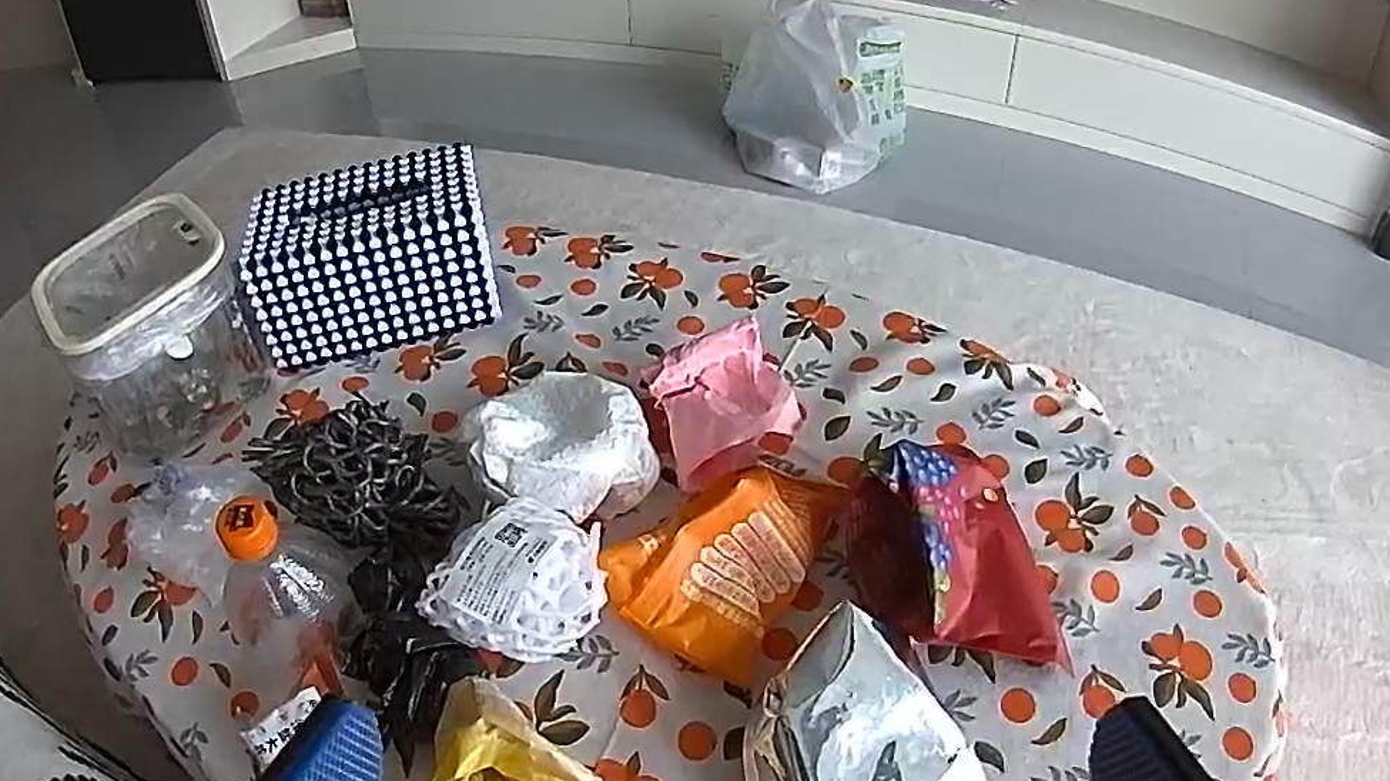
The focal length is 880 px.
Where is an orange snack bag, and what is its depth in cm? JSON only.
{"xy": [724, 566], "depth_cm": 47.3}
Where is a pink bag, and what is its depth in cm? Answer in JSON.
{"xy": [724, 402], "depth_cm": 55.1}
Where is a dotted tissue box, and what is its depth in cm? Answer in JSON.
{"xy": [368, 252], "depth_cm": 58.2}
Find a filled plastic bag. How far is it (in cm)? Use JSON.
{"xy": [817, 96], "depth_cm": 147.0}
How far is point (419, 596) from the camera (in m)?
0.441
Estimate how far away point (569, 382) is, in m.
0.547
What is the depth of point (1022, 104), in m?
1.696
